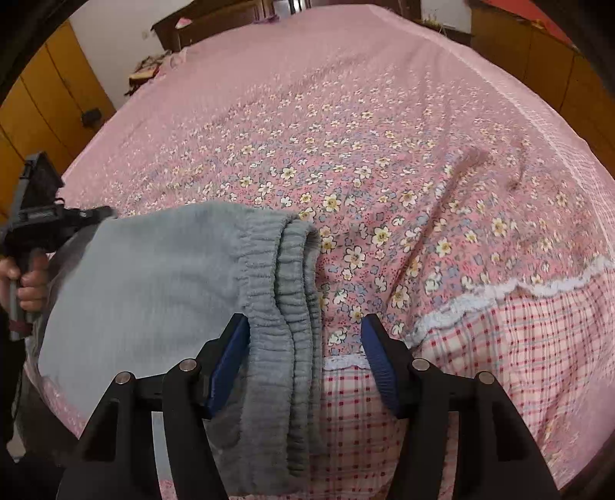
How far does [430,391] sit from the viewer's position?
0.06m

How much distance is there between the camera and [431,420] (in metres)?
0.05

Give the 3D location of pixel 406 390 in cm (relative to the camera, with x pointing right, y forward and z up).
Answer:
(3.4, 6.5, -4.4)

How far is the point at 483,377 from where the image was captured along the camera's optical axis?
0.201 ft

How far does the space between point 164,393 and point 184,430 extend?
0.02m

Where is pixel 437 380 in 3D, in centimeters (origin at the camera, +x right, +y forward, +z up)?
(4.7, 6.6, -4.3)

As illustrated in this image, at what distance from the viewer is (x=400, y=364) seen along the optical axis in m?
0.08

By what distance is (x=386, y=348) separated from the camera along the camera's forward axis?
87 millimetres

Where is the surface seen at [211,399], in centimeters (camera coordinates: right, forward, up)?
(-3.0, 6.2, -4.5)

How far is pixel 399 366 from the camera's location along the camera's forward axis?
0.08 m

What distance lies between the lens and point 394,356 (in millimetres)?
82

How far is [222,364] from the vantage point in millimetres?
76

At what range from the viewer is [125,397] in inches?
2.07
